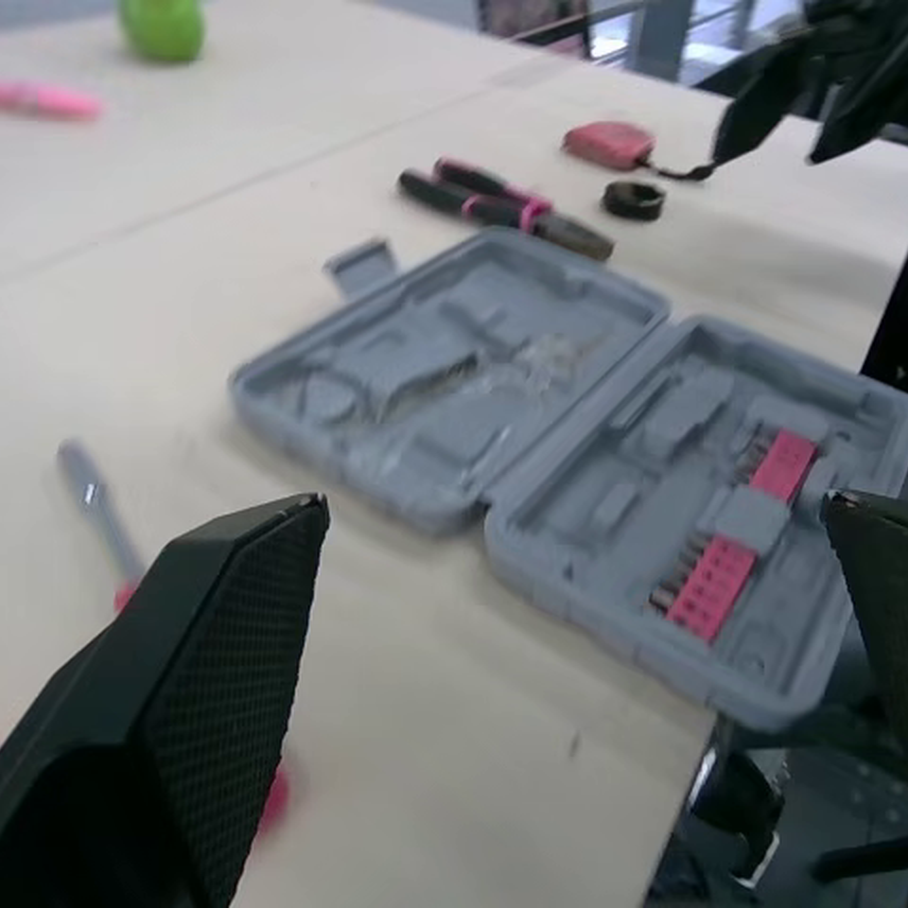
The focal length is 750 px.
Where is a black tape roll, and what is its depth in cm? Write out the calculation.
Position in the image: (628, 199)
Edge pixels: (604, 196), (662, 204)
Apparent span = √((662 - 604)² + (204 - 196)²) = 59 px
Real span ≈ 4.0 cm
Depth = focal length × real span / apparent span = 750 × 4.0 / 59 = 50.8 cm
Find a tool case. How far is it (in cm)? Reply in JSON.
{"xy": [507, 379], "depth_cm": 34.1}
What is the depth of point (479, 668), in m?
0.239
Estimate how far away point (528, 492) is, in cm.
27.3
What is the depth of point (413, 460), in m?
0.296
